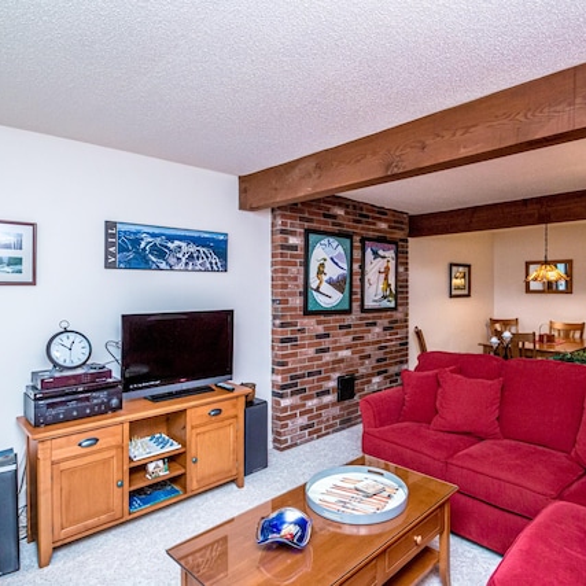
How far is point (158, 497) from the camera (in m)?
2.69
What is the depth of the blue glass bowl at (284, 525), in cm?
158.0
